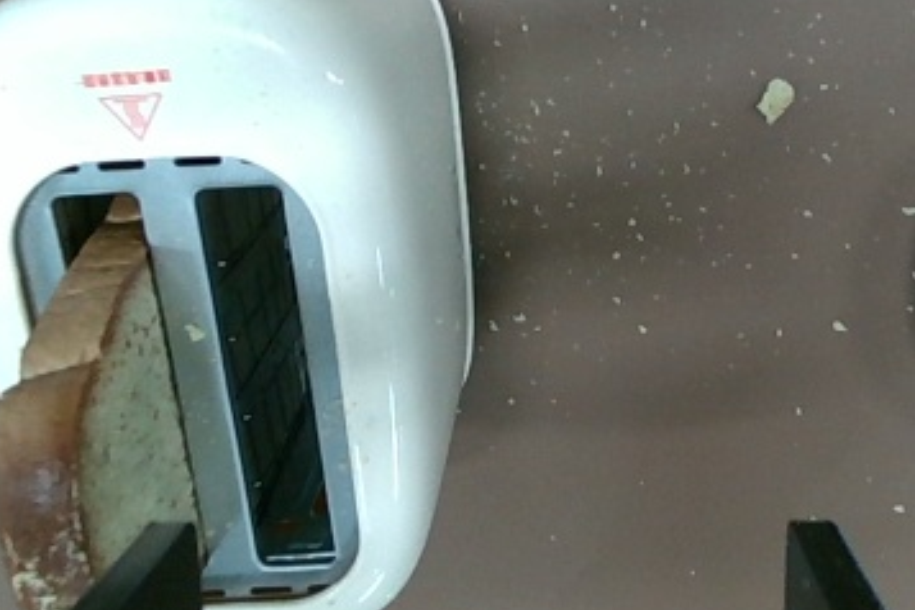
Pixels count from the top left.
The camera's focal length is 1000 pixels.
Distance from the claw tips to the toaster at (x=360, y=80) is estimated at 6.0 inches.
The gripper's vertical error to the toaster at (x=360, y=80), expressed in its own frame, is 3.0 inches up.
